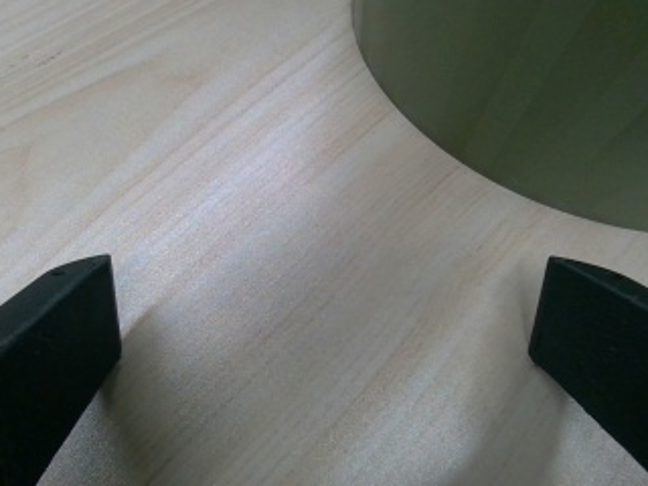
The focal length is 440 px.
**What's nearer the camera in this picture, the surface at (531, 387) or the surface at (395, 77)?**
The surface at (531, 387).

**Distance of the surface at (333, 262) from the lens?**
0.109 meters.

**Distance of the surface at (395, 77) relative to the surface at (116, 55)?**
0.088 meters.

**Find the depth of the surface at (116, 55).**
0.135 meters.

**Identify whichever of the surface at (596, 19) and the surface at (187, 108) lies farther from the camera.**
The surface at (187, 108).

**How far is the surface at (525, 191) from where the picture was taken?**
0.120 meters.

**What distance is there between the surface at (187, 108) and the surface at (525, 191)?**
0.097 meters.

**How far is it from the surface at (531, 387) over to the surface at (596, 19)?**
0.072 meters.

